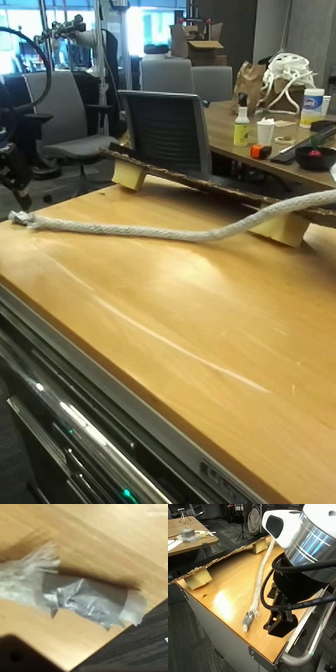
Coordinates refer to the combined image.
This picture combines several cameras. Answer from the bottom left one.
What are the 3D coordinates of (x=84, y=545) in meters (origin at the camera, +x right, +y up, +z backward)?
(0.000, 0.021, -0.204)

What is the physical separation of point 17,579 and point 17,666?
12.9 centimetres

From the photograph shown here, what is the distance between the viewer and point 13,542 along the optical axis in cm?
20.2

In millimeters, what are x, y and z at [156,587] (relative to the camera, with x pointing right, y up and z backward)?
(37, 1, -224)

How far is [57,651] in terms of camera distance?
0.267 metres

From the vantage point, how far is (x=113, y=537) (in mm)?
201

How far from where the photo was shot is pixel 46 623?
247mm

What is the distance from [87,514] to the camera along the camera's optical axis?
192 mm

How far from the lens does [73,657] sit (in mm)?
270

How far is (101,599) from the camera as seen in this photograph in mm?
216

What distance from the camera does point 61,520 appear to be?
194 millimetres

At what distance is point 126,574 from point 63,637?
65 millimetres

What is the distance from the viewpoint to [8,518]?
19.2 cm

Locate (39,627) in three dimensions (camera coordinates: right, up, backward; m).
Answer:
(-0.027, -0.024, -0.250)
